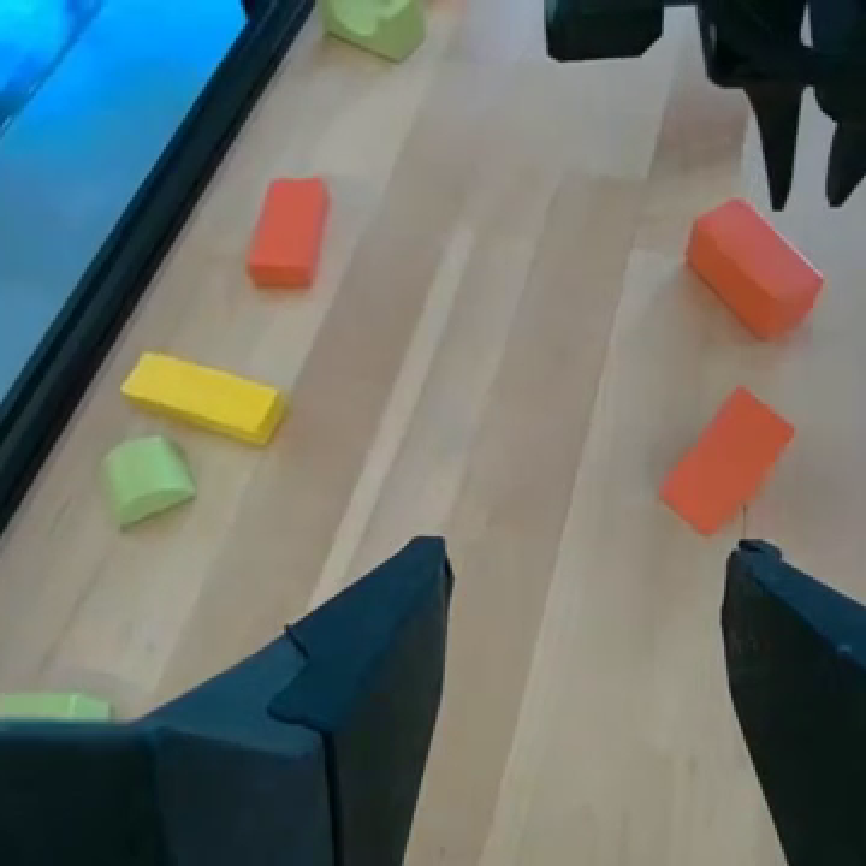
Measured left/right from the fingertips, the green block seen at (150, 484) sits 0.17m left.
The z-distance from the camera to the yellow block seen at (181, 388) is 0.36m.
The approach depth from the fingertips to the green block seen at (150, 484) is about 0.21m.
